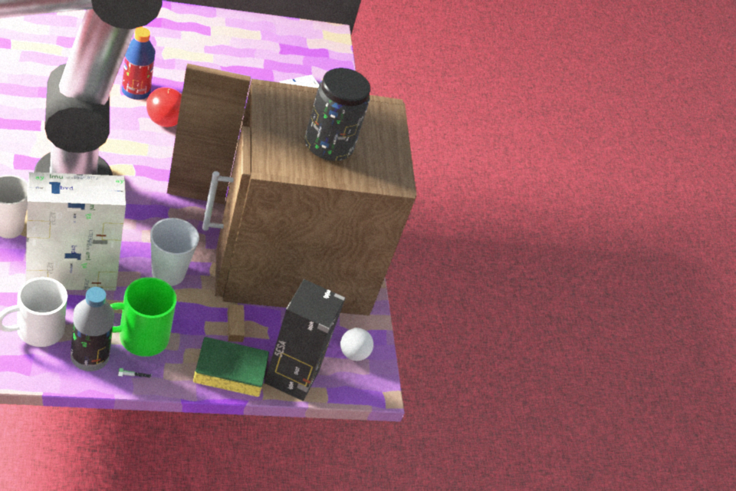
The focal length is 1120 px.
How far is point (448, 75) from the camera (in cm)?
372.7
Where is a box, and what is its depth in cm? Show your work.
Location: (75, 229)
Opposite edges: (26, 229), (122, 234)
Apparent size = √((122 - 26)² + (234 - 229)²) = 96 px
Physical size ≈ 15.0 cm
Distance = focal length · physical size / apparent size = 1120 · 15.0 / 96 = 175.0 cm
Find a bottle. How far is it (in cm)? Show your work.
Location: (92, 331)
Opposite edges: (73, 327), (112, 331)
Apparent size = √((112 - 73)² + (331 - 327)²) = 39 px
Physical size ≈ 6.0 cm
Distance = focal length · physical size / apparent size = 1120 · 6.0 / 39 = 172.3 cm
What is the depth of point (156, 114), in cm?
219.1
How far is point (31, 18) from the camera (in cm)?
235.4
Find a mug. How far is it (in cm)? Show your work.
Location: (142, 327)
Opposite edges: (134, 354), (148, 277)
Apparent size = √((148 - 134)² + (354 - 277)²) = 78 px
Physical size ≈ 13.0 cm
Distance = focal length · physical size / apparent size = 1120 · 13.0 / 78 = 186.7 cm
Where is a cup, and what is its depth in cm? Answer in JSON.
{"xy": [172, 242], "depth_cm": 198.4}
